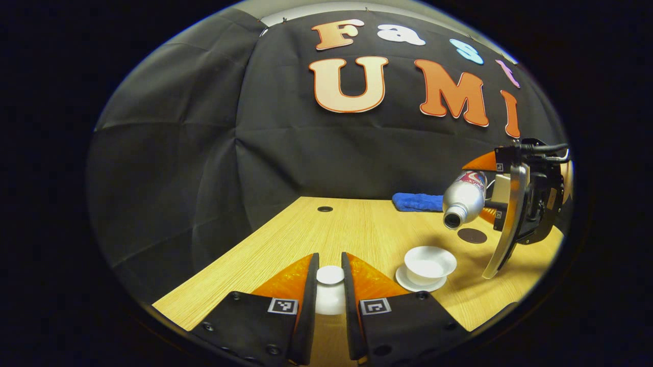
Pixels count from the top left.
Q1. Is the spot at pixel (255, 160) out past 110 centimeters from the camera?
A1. No

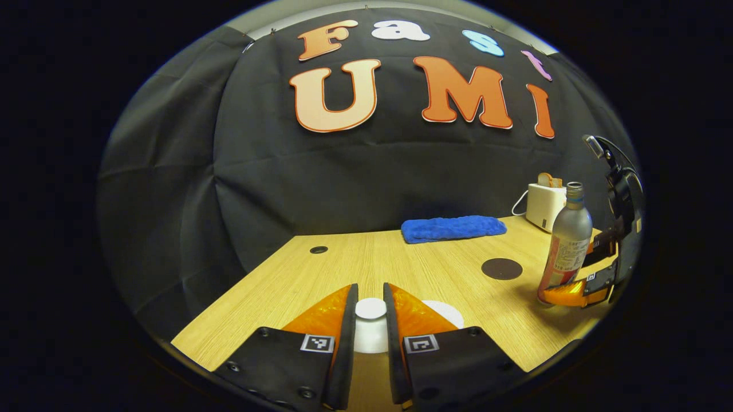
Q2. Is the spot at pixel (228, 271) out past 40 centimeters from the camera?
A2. Yes

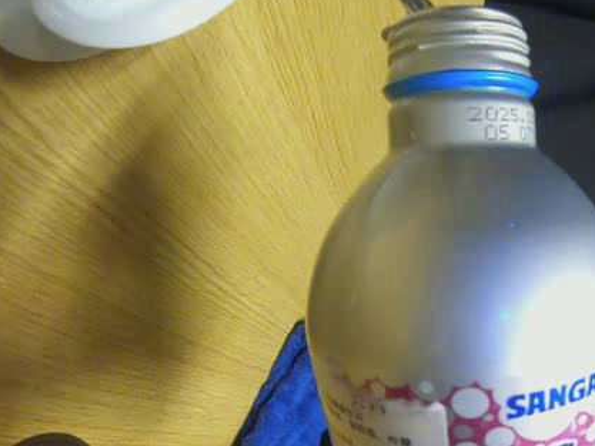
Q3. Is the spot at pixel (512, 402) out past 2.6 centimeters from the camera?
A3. Yes

